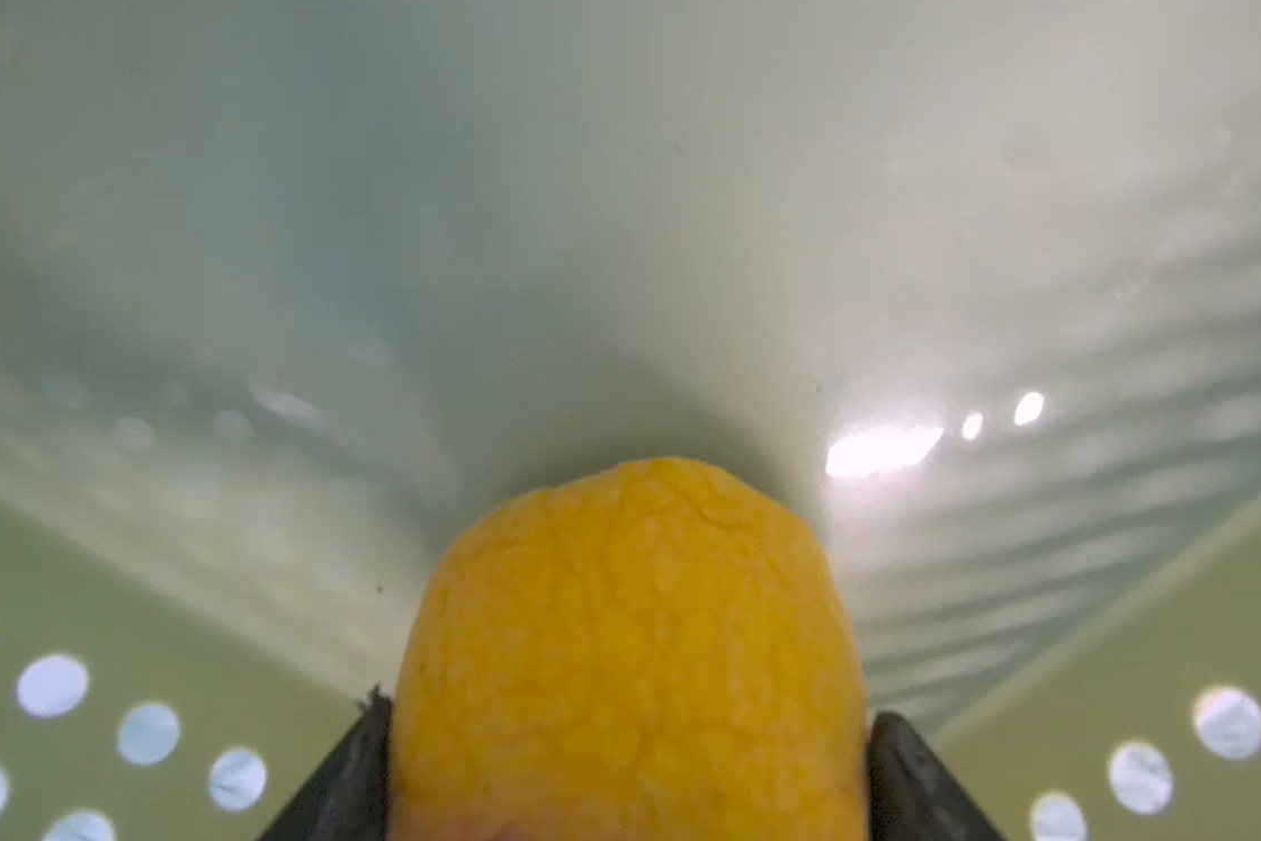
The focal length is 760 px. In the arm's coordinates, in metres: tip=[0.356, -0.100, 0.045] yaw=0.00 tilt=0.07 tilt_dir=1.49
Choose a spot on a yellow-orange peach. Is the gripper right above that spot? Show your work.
Yellow-orange peach: pixel (629, 741)
Where the gripper would land: (617, 753)
Error right in the picture ≈ 0.001 m
Error up in the picture ≈ 0.016 m
Picture right, in the arm's axes = (cos(yaw), sin(yaw)) = (cos(0.00), sin(0.00)) = (1.000, 0.000)
Picture up, in the arm's axes = (-sin(yaw), cos(yaw)) = (0.000, 1.000)
Move = error right × picture right + error up × picture up = 0.001 × (1.000, 0.000) + 0.016 × (0.000, 1.000) = (0.001, 0.016) m
New position = tip + move = (0.356, -0.100) + (0.001, 0.016) = (0.357, -0.084) m
Length of the move = √(0.001² + 0.016²) = 0.016 m
Lined up (within 0.02 m)? 0.016 < 0.02, so yes
